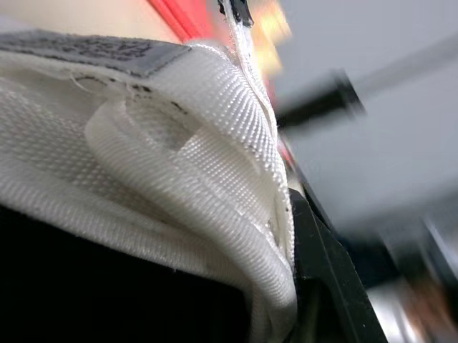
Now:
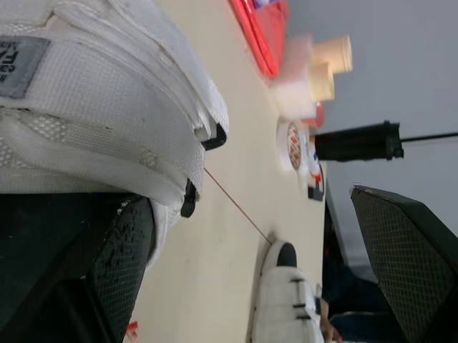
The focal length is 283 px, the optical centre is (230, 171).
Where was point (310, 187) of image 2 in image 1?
hidden
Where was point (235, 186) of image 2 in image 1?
hidden
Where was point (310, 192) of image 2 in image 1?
hidden
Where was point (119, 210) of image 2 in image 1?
on the gripper
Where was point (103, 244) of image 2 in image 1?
on the gripper
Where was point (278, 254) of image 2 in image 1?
hidden
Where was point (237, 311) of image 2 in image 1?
out of view
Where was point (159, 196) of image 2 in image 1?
moved
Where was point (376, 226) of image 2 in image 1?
on the gripper
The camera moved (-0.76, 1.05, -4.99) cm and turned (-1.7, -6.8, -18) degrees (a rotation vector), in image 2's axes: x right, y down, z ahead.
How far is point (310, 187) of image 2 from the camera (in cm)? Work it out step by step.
Match in image 1: hidden, so can't triangulate
Depth ≈ 59.6 cm
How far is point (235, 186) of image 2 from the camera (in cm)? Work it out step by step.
Match in image 1: hidden, so can't triangulate
Depth ≈ 30.4 cm
